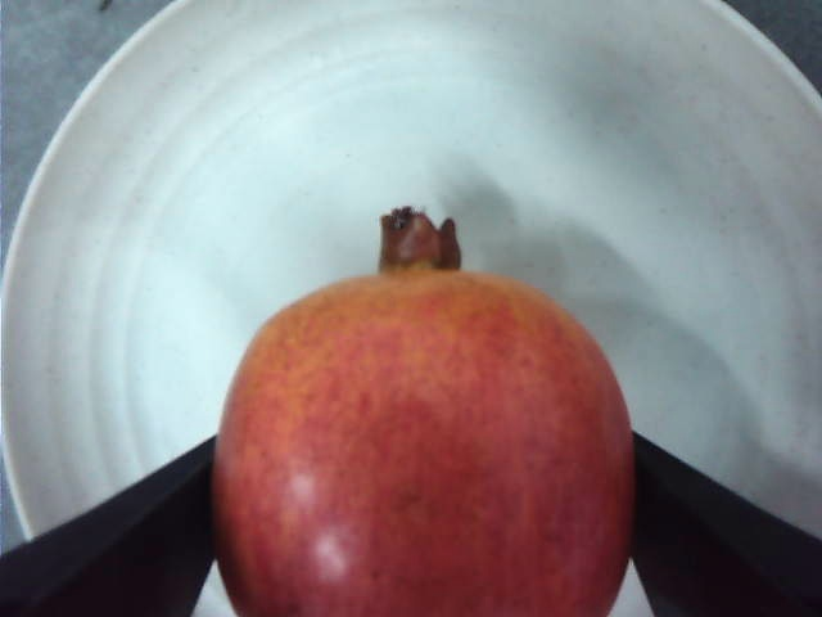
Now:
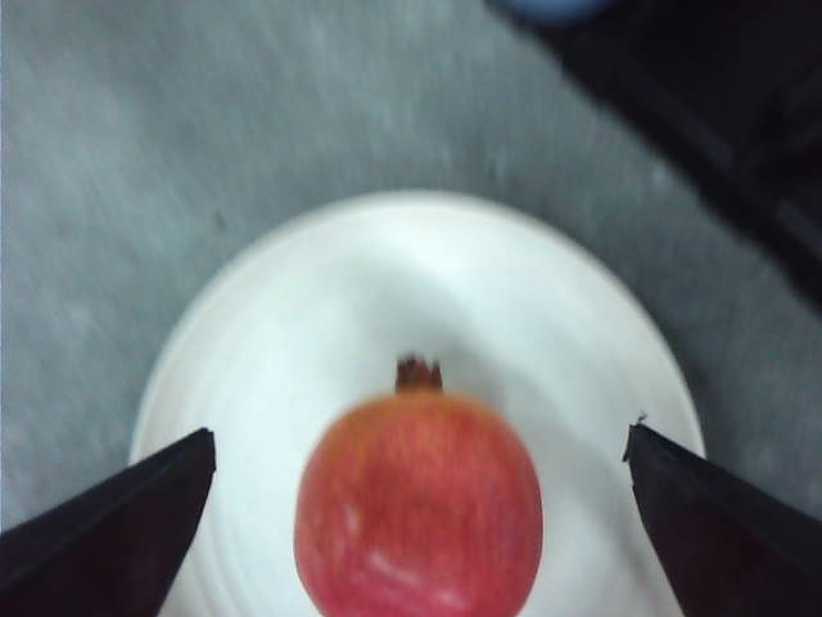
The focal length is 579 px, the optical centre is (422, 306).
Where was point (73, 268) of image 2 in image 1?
out of view
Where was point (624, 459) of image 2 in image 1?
on the gripper
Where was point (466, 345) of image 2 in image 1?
[503, 183]
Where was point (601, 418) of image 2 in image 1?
[724, 292]
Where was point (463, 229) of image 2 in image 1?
out of view
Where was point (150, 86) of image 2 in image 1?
out of view
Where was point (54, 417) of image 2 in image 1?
out of view
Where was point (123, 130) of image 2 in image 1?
out of view
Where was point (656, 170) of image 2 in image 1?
out of view
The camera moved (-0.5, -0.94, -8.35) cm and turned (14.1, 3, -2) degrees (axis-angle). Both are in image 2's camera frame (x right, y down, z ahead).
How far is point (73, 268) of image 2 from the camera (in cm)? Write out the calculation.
In image 1: out of view, so can't triangulate
Estimated depth ≈ 25.8 cm
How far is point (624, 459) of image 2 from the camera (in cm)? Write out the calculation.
In image 1: it moves with the camera, so can't triangulate
Estimated depth ≈ 11.4 cm
